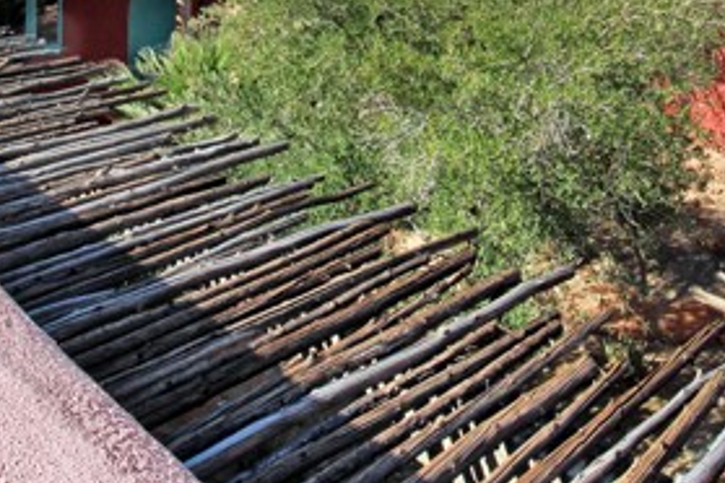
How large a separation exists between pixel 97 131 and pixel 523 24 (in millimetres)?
5524

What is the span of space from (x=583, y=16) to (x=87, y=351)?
7758 mm

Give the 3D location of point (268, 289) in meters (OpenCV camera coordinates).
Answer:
(-0.33, 0.17, 4.42)

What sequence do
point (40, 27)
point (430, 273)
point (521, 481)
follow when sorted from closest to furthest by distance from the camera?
point (521, 481)
point (430, 273)
point (40, 27)

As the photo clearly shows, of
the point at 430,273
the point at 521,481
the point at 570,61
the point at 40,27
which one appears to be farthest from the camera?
the point at 40,27

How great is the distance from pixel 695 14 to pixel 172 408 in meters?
8.60

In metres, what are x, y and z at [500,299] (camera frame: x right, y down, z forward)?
(0.51, 0.21, 4.56)

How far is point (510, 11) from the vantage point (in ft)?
36.3

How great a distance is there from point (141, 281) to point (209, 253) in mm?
370

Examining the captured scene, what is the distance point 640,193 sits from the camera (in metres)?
10.6

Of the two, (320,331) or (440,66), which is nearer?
(320,331)

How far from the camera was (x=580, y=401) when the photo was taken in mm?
3982

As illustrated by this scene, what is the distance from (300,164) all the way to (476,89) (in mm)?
1692

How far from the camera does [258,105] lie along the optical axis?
12.1 m

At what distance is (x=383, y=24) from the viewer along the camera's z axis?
12.5 metres

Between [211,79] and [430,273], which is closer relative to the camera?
[430,273]

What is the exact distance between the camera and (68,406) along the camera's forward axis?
192 centimetres

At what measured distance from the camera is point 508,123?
1032cm

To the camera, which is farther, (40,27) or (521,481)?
(40,27)

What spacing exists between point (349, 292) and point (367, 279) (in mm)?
115

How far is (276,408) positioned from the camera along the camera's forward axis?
3654 mm

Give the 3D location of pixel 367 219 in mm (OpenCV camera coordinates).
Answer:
(23, -91, 4972)

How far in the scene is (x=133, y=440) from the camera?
1877mm
